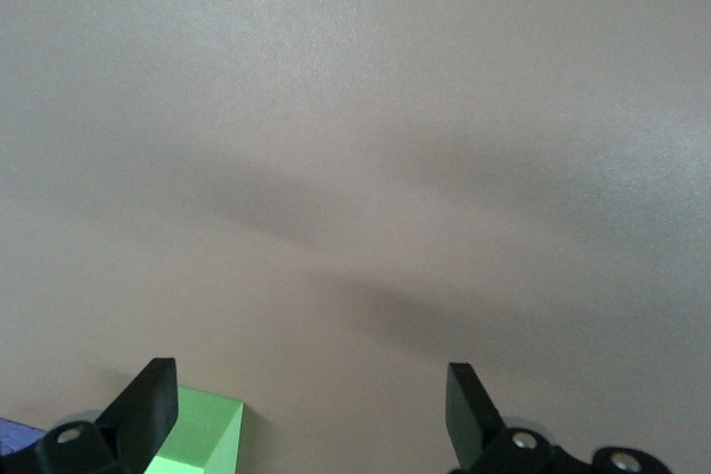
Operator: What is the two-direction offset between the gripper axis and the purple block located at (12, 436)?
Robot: 23.2 centimeters left / 11.8 centimeters down
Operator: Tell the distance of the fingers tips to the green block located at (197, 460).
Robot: approximately 14.0 centimeters
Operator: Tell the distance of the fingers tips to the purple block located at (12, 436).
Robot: approximately 30.6 centimeters
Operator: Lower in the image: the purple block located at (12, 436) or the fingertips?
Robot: the purple block located at (12, 436)
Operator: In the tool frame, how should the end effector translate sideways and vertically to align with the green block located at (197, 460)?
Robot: 7.1 centimeters left / 8.6 centimeters down
